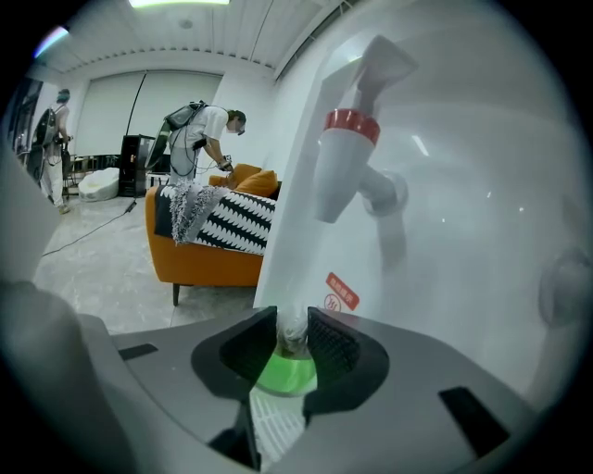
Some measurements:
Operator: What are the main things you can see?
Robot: A tap, a sofa, cushions, a patterned blanket and two people
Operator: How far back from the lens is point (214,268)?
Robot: That's 19.8 inches.
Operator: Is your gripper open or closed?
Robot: Partly open, with a narrow gap
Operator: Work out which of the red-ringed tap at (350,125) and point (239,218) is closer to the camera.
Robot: The red-ringed tap at (350,125) is nearer.
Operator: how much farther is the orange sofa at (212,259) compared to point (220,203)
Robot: Approximately 2.5 inches.
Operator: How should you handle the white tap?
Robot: Work its handle gently, without forcing it or pulling on the spout.
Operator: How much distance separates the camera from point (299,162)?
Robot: Depth: 4.4 inches.
